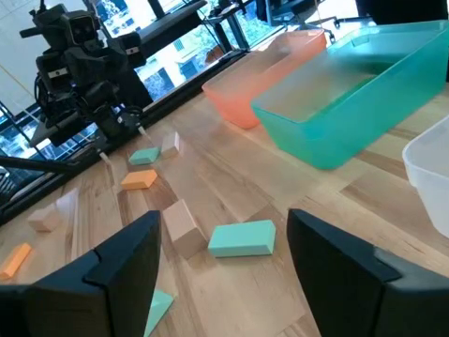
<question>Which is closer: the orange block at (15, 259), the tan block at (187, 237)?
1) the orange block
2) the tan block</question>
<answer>2</answer>
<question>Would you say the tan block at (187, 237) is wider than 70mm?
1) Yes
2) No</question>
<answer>2</answer>
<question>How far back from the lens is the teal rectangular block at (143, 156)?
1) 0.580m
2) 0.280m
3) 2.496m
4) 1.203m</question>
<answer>1</answer>
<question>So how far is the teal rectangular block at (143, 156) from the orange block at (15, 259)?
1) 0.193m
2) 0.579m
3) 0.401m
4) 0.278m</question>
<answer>4</answer>
